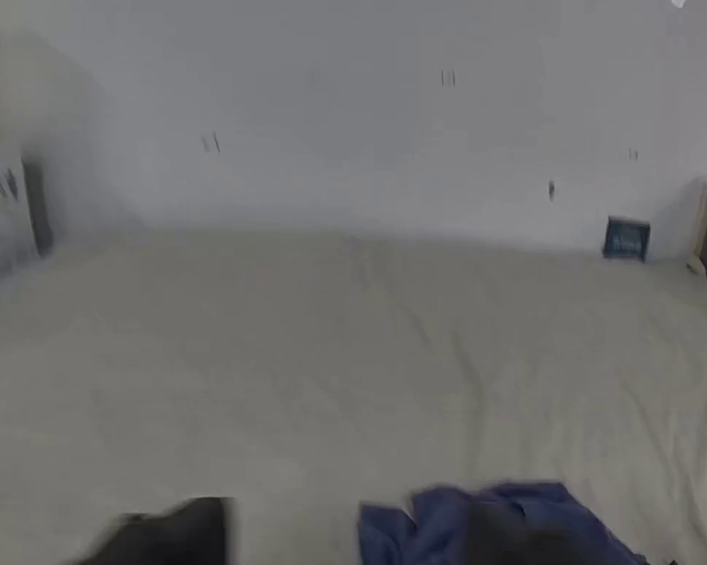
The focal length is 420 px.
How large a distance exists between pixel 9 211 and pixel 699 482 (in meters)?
1.57

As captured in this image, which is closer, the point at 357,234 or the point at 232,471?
the point at 232,471

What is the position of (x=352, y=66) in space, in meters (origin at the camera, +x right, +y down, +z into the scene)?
(-0.003, -0.571, 1.009)

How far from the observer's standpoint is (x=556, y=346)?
58.6cm

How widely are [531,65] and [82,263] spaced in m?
1.23

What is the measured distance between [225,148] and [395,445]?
38.10 inches

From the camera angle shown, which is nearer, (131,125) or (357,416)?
(357,416)

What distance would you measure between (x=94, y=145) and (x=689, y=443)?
60.13 inches

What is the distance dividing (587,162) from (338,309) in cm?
91.8

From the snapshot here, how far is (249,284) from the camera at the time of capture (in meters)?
0.73

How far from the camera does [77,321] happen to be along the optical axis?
1.876 ft

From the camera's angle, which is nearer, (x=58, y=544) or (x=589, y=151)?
(x=58, y=544)

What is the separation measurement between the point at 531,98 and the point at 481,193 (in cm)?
31.1

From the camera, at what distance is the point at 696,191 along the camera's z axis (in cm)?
108.0

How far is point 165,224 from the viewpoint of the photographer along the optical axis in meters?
1.17

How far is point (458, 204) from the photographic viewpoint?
44.77 inches

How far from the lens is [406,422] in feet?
1.39

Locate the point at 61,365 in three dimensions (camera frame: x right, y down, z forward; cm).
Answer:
(-39.4, 10.3, 46.5)

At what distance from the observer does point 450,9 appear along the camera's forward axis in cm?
94.4

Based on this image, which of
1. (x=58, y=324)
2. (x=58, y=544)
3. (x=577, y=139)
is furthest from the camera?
(x=577, y=139)

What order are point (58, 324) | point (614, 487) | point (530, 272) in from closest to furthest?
1. point (614, 487)
2. point (58, 324)
3. point (530, 272)

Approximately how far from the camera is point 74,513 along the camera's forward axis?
27.3 cm

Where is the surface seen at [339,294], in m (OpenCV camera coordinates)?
(-0.024, 0.020, 0.716)
